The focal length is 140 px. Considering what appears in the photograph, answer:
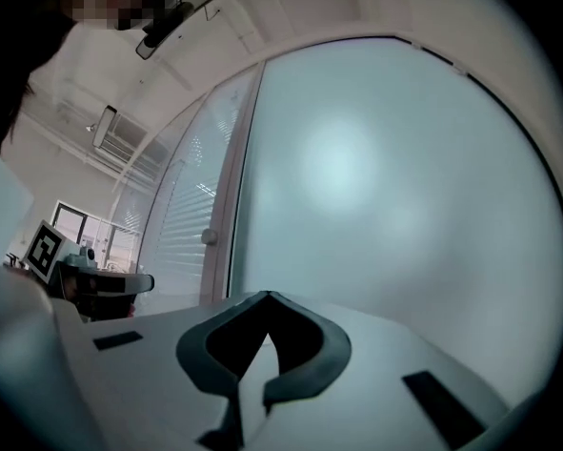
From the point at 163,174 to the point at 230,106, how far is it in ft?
1.38

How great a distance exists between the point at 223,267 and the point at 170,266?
208 mm

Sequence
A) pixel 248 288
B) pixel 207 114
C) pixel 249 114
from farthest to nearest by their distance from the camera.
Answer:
pixel 207 114 → pixel 249 114 → pixel 248 288

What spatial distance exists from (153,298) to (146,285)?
27.0cm

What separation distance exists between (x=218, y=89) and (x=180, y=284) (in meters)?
1.20

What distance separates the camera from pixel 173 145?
584 mm

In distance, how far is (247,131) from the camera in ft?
1.14

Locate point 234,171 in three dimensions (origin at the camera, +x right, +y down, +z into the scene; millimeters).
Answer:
(-104, -122, 299)

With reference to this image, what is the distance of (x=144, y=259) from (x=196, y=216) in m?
0.30

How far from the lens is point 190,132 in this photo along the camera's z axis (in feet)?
1.85

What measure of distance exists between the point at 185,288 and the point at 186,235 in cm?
13.2

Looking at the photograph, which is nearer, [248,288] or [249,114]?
[248,288]

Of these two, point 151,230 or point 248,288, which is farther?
point 151,230

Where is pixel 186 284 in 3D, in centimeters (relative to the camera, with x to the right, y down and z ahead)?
(-21.4, 13.7, 27.8)

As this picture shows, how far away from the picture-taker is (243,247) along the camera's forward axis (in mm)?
279

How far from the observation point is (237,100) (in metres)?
0.47

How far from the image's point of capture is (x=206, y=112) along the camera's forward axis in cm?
58.5

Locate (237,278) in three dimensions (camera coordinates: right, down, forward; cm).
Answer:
(-8.3, 10.3, 26.0)

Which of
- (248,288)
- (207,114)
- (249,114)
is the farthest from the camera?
(207,114)

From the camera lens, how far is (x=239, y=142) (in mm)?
332

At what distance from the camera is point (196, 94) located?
2.883ft

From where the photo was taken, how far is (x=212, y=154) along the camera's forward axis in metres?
0.39

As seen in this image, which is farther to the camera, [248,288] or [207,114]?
[207,114]
